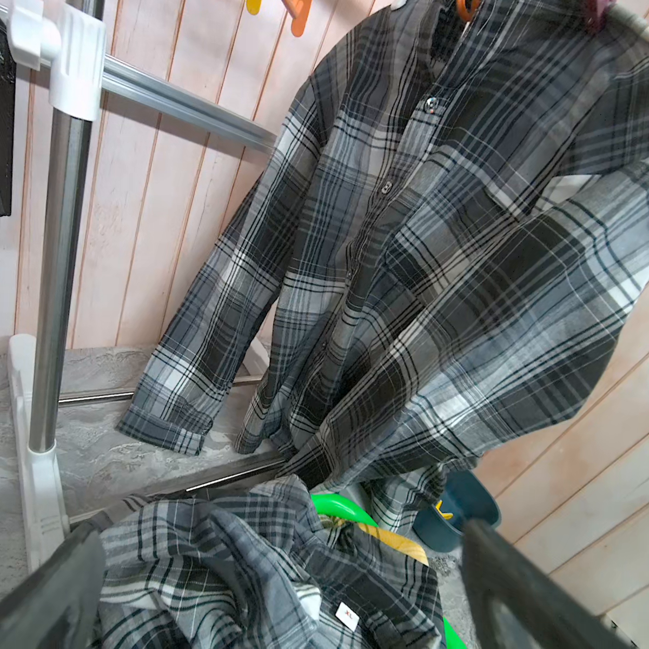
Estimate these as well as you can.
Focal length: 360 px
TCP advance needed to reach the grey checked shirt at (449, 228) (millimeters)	286
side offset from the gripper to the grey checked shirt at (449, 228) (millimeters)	158 to the right
